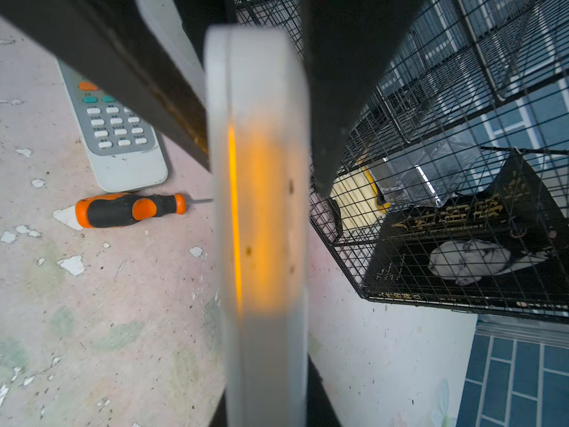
checking depth order, the point at 190,405 or the point at 431,195 nearer the camera?
=> the point at 190,405
checking depth order, the remote at 125,146 or the point at 544,237 nearer the camera?
=> the remote at 125,146
Looking at this photo, what's the depth of the point at 47,400 (millimetres)?
=> 153 millimetres
Find the distance between the point at 152,301 and the camera. (Unit: millimetres)
=> 202 millimetres
Estimate the camera's range to the point at 141,129. (Unit: millimetres)
=> 208 millimetres
Is the point at 131,348 more distant from the camera than 100 millimetres? Reply YES or NO.
=> YES
